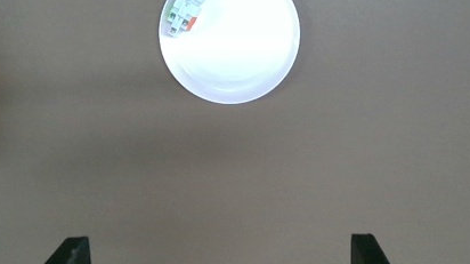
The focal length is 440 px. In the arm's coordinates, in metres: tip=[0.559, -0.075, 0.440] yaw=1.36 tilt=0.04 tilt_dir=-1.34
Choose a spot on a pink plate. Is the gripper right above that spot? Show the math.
Pink plate: pixel (248, 64)
Going straight down, the gripper lands at: (251, 84)
Gap right in the image ≈ -0.003 m
Gap up in the image ≈ 0.026 m
Image right, in the arm's axes = (cos(yaw), sin(yaw)) = (cos(1.36), sin(1.36)) = (0.209, 0.978)
Image up, in the arm's axes = (-sin(yaw), cos(yaw)) = (-0.978, 0.209)
Move = gap right × image right + gap up × image up = -0.003 × (0.209, 0.978) + 0.026 × (-0.978, 0.209) = (-0.026, 0.002) m
Target = tip + move = (0.559, -0.075) + (-0.026, 0.002) = (0.533, -0.073) m
Distance to move = √((-0.026)² + 0.002²) = 0.026 m
Lined up (within 0.02 m)? 0.026 ≥ 0.02, so no
